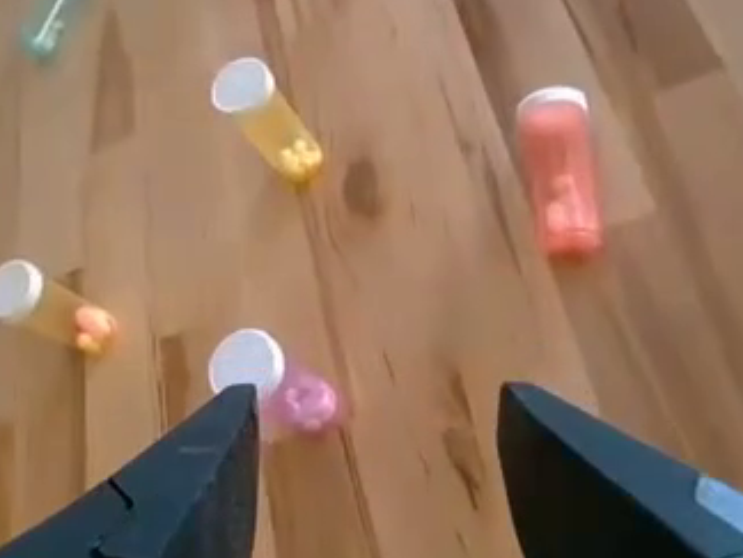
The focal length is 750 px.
> Would moving the gripper 7 centimetres in its pointing direction leave it still before the white cap at (246, 363)?
Yep.
> Need to know: does aligning with the white cap at (246, 363) require a leftward move of the jaws?
Yep.
